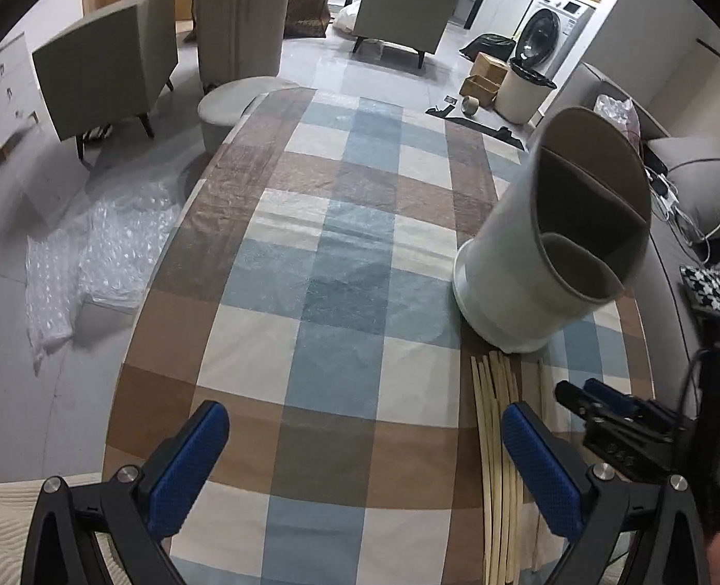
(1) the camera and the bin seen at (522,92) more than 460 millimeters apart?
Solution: Yes.
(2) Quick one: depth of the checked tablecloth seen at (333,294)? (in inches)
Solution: 9.7 inches.
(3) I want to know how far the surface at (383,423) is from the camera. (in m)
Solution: 0.207 meters.
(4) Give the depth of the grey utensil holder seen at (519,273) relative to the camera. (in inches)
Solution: 7.3 inches.
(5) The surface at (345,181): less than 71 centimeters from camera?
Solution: Yes.
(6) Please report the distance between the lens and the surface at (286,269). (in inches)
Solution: 9.8 inches.
